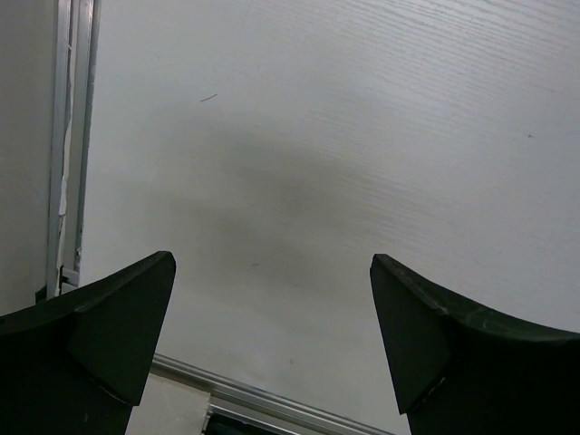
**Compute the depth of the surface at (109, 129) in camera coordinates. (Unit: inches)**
around 11.0 inches

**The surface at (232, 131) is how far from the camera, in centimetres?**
around 26.6 centimetres

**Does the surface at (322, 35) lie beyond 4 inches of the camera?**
yep

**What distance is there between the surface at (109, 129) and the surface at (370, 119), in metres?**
around 0.201 metres

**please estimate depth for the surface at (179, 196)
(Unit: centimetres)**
around 29.0 centimetres

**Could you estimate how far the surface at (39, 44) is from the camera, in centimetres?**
around 26.2 centimetres

